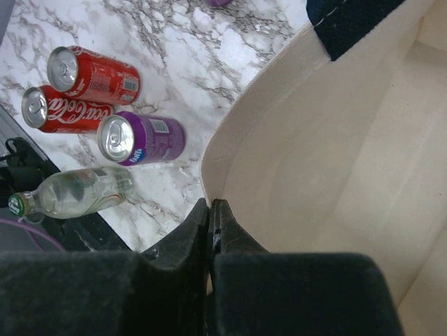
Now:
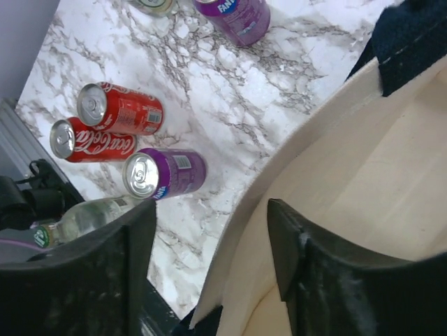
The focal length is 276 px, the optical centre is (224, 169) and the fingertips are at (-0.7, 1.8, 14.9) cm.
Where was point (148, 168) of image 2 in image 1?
[124, 132]
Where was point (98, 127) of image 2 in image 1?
[71, 92]
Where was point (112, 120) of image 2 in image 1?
[84, 85]
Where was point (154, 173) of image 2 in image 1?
[130, 138]
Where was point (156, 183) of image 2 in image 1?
[131, 146]
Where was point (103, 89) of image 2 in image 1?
[73, 53]
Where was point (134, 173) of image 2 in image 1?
[109, 137]
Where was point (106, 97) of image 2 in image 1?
[77, 61]
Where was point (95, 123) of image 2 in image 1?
[67, 88]
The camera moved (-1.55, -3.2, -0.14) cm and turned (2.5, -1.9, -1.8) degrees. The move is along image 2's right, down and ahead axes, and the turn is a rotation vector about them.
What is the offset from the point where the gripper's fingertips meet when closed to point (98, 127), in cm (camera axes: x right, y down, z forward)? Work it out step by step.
Same point in image 1: (71, 92)
Lens distortion: small
Corrected for the turn = (71, 92) rotated by (-2.5, 1.9, 1.8) degrees = (87, 102)
Disparity in y = 102 − 127 = -25 px
Pixels from centre = 102 − 169 = -67 px
Depth = (focal length × move down − pixels from centre × move ahead) ÷ disparity = (276 × (-3.2) − (-67) × (-0.14)) ÷ (-25) = (-883.2 − 9.38) ÷ (-25) = -892.58 ÷ (-25) = 35.7 cm
Right of the camera = (x − centre x) × depth ÷ focal length = (98 − 224) × 35.7 ÷ 276 = -16.3 cm
Down from the camera = (y − centre y) × depth ÷ focal length = (127 − 169) × 35.7 ÷ 276 = -5.4 cm
From the fingertips = (right, down, depth) − fingertips = (-16.3, -5.4, 35.7) − (-0.7, 1.8, 14.9) = (-15.6, -7.2, 20.8) cm
Between the fingers? no
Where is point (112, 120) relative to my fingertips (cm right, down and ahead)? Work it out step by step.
Same point in image 1: (84, 85)
Lens distortion: small
Corrected for the turn = (84, 85) rotated by (-2.5, 1.9, 1.8) degrees = (99, 95)
Disparity in y = 95 − 120 = -25 px
Pixels from centre = 95 − 169 = -74 px
Depth = (focal length × move down − pixels from centre × move ahead) ÷ disparity = (276 × (-3.2) − (-74) × (-0.14)) ÷ (-25) = (-883.2 − 10.36) ÷ (-25) = -893.56 ÷ (-25) = 35.7 cm
Right of the camera ≈ -14.7 cm
Down from the camera ≈ -6.3 cm
From the fingertips = (right, down, depth) − fingertips = (-14.7, -6.3, 35.7) − (-0.7, 1.8, 14.9) = (-14.0, -8.1, 20.8) cm
Between the fingers? no
